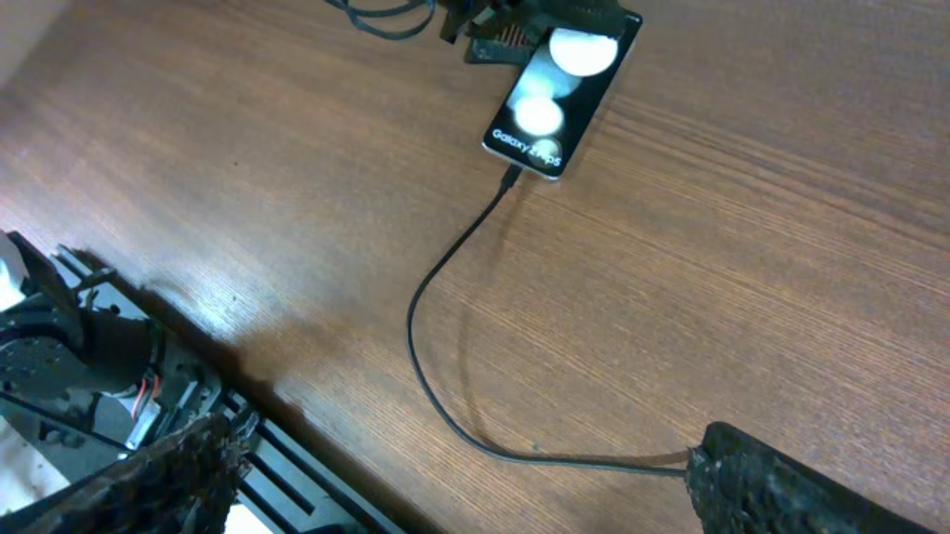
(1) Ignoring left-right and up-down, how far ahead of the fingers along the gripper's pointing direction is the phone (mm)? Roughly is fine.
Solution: 354 millimetres
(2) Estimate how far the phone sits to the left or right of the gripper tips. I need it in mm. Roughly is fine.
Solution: right 64 millimetres
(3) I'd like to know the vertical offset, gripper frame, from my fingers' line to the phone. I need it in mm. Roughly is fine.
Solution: up 23 millimetres
